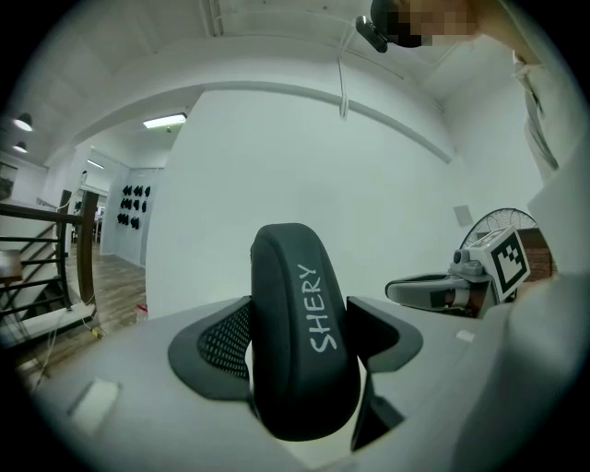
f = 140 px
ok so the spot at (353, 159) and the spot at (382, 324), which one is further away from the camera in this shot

The spot at (353, 159).

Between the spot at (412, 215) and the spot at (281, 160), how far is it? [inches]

34.6 in.

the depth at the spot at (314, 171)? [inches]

26.6 in.

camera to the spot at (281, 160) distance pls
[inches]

25.9 in.

